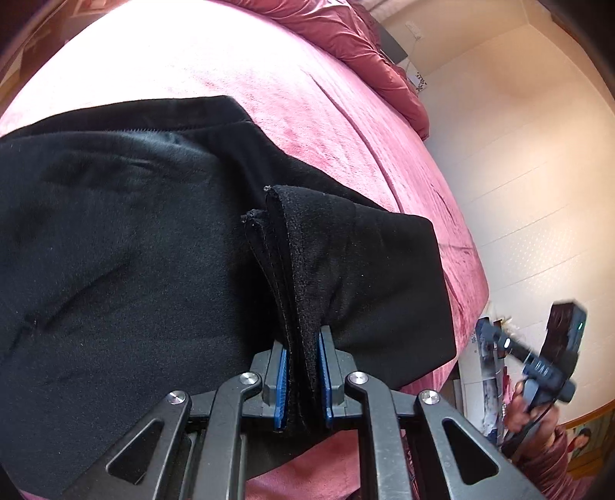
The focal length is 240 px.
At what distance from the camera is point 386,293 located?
0.194 m

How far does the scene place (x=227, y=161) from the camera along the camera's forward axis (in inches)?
6.05

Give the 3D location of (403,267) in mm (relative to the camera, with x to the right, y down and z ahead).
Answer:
(97, -1, 216)

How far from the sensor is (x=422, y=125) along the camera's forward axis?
1.250 meters

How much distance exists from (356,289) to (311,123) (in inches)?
10.16

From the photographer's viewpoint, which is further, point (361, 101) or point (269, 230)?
point (361, 101)

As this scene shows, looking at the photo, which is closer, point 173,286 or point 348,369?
point 348,369

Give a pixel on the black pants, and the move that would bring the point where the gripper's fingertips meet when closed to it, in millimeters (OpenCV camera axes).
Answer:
(127, 246), offset (-97, -47, -26)

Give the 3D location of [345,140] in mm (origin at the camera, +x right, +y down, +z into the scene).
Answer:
(70, -212, 346)

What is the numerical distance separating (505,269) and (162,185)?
2103 mm

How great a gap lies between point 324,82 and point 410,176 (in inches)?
12.77

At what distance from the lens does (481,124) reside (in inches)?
55.51

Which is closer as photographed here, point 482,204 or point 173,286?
point 173,286

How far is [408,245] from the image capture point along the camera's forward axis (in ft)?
0.754

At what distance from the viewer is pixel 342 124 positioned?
1.219 feet

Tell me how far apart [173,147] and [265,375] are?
6.14 inches

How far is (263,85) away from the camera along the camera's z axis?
0.859 feet

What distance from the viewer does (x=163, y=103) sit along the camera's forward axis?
0.130m
